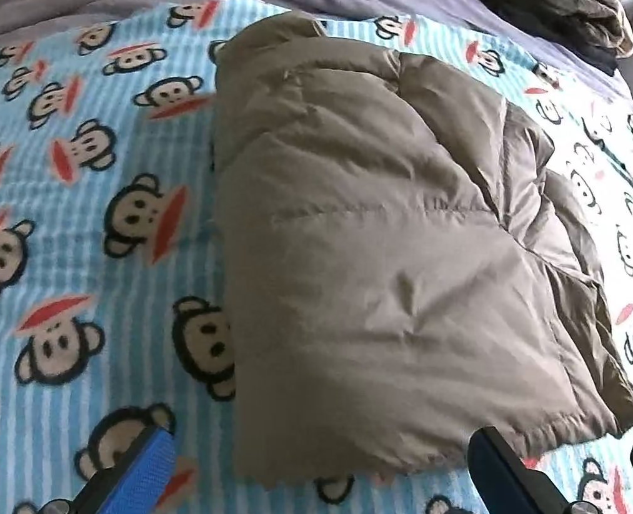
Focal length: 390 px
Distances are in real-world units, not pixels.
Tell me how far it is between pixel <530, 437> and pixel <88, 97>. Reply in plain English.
Best guess: 48.3 cm.
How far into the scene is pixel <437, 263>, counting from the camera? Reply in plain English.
That's 18.1 cm.
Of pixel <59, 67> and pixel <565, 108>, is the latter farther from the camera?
Yes
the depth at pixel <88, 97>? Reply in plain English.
Maybe 34.4 cm.
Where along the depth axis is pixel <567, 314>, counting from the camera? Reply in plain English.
The camera is 19.4 cm from pixel <567, 314>.
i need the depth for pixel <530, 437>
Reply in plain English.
Somewhere near 14.9 cm.
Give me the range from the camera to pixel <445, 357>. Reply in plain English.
It's 15.8 cm away.
